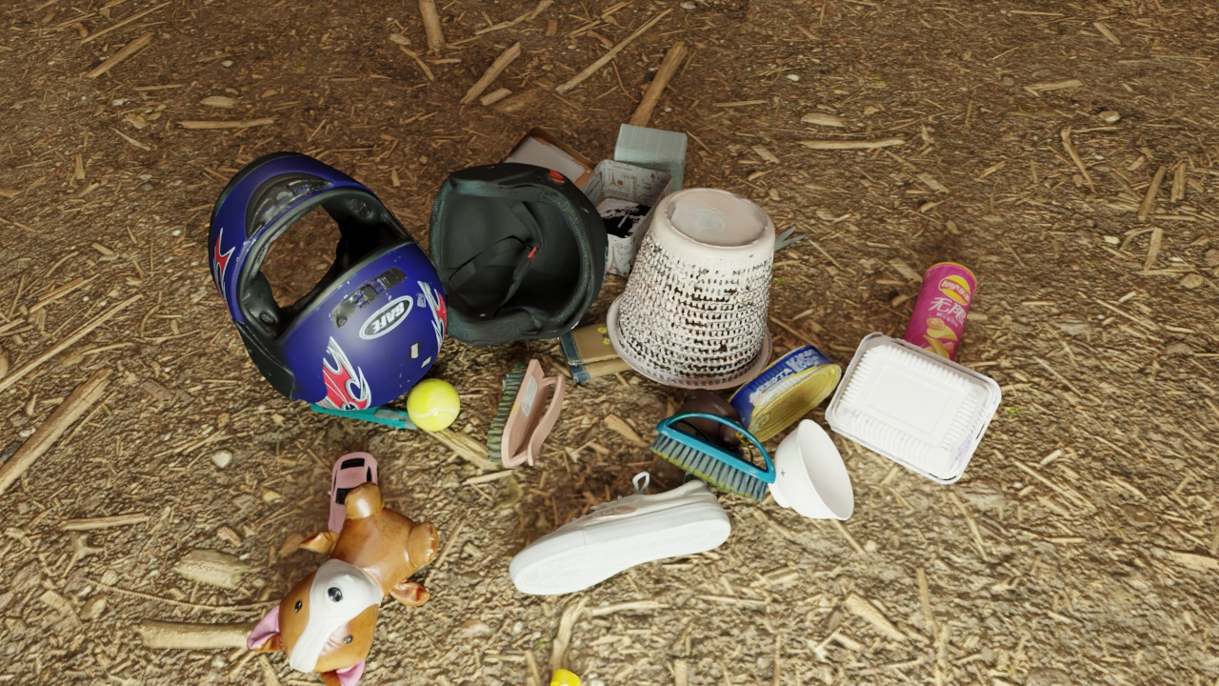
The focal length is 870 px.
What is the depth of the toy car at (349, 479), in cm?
102.0
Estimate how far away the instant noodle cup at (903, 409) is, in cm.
103.2
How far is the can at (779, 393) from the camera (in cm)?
107.8
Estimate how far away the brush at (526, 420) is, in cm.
107.5
